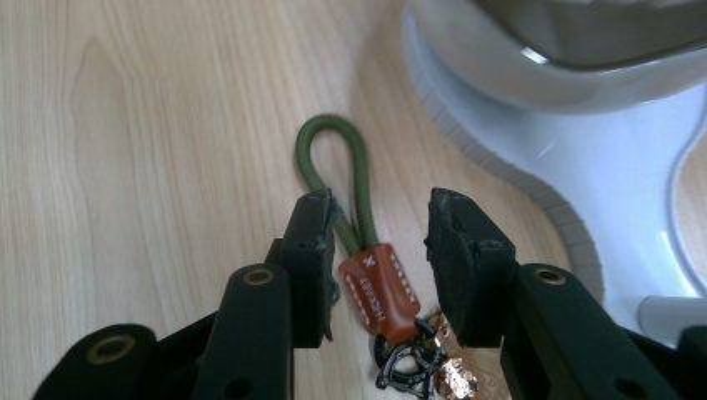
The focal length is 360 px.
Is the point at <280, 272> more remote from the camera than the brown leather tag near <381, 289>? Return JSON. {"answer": false}
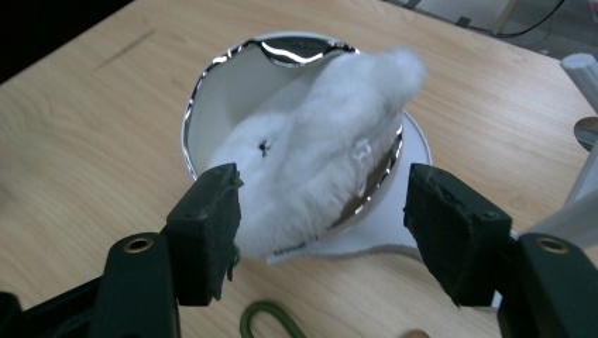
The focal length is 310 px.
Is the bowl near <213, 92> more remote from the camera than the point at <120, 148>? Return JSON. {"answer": false}
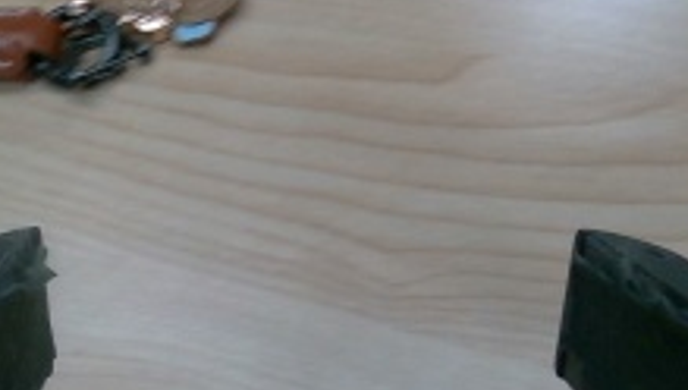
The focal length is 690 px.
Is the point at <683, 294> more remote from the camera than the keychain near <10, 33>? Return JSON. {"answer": false}
